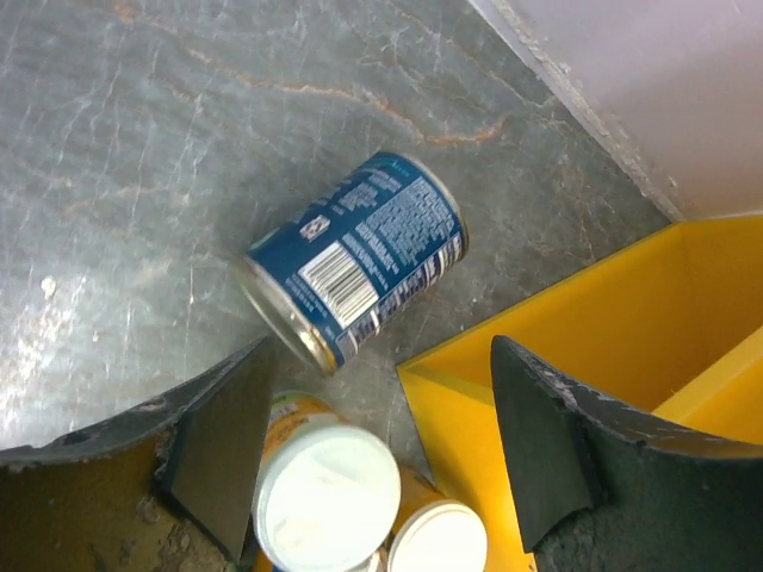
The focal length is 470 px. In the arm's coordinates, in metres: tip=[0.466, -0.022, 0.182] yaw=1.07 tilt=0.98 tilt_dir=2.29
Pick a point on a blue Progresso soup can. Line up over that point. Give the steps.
Blue Progresso soup can: at (327, 279)
Where the gripper would land: (304, 328)
Error right in the picture ≈ 0.011 m
Error up in the picture ≈ 0.023 m
Picture right, in the arm's axes = (cos(yaw), sin(yaw)) = (cos(1.07), sin(1.07)) = (0.480, 0.877)
Picture up, in the arm's axes = (-sin(yaw), cos(yaw)) = (-0.877, 0.480)
Move = error right · picture right + error up · picture up = 0.011 · (0.480, 0.877) + 0.023 · (-0.877, 0.480) = (-0.015, 0.021) m
Goal = tip + move = (0.466, -0.022) + (-0.015, 0.021) = (0.451, -0.001) m
Distance to move = √((-0.015)² + 0.021²) = 0.026 m
Lined up before moving (within 0.02 m)? 0.026 ≥ 0.02, so no
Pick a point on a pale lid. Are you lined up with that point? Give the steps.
Pale lid: at (444, 539)
Where the gripper would land: (304, 328)
Error right in the picture ≈ 0.087 m
Error up in the picture ≈ -0.129 m
Picture right, in the arm's axes = (cos(yaw), sin(yaw)) = (cos(1.07), sin(1.07)) = (0.480, 0.877)
Picture up, in the arm's axes = (-sin(yaw), cos(yaw)) = (-0.877, 0.480)
Move = error right · picture right + error up · picture up = 0.087 · (0.480, 0.877) + (-0.129) · (-0.877, 0.480) = (0.155, 0.014) m
Goal = tip + move = (0.466, -0.022) + (0.155, 0.014) = (0.621, -0.008) m
Distance to move = √(0.155² + 0.014²) = 0.156 m
Lined up (within 0.02 m)? 0.156 ≥ 0.02, so no
